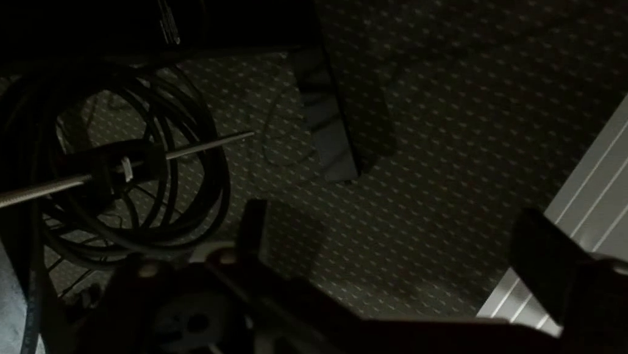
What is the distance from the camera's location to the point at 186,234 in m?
0.320

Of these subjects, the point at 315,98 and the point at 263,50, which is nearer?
the point at 263,50

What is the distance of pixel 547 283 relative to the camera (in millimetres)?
137

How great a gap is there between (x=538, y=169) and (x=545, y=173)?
1.5cm

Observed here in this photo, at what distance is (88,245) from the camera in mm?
274

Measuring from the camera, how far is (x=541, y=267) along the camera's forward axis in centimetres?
14.1

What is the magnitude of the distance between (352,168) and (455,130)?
21.1 centimetres

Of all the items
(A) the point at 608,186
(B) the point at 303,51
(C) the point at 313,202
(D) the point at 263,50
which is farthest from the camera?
(C) the point at 313,202

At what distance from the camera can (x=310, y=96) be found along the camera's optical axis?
2.896 ft

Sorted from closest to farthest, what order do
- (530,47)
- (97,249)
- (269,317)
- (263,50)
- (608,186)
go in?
(269,317)
(97,249)
(608,186)
(263,50)
(530,47)

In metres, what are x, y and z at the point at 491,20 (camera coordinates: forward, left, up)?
(0.770, -0.306, 0.271)

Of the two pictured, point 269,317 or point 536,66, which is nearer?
point 269,317

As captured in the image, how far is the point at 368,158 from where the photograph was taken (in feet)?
3.050

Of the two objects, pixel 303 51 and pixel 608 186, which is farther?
pixel 303 51

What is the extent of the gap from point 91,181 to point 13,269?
5.6 centimetres

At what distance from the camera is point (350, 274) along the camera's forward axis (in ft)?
3.387

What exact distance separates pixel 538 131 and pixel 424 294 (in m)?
0.413

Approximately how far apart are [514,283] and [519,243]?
55.2 cm

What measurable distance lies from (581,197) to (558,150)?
26.9 centimetres

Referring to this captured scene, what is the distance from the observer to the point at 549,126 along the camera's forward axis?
786 mm

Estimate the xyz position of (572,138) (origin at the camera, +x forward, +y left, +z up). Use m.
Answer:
(0.778, -0.448, 0.066)

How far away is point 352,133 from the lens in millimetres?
926

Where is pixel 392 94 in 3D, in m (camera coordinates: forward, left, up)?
(0.872, -0.153, 0.161)
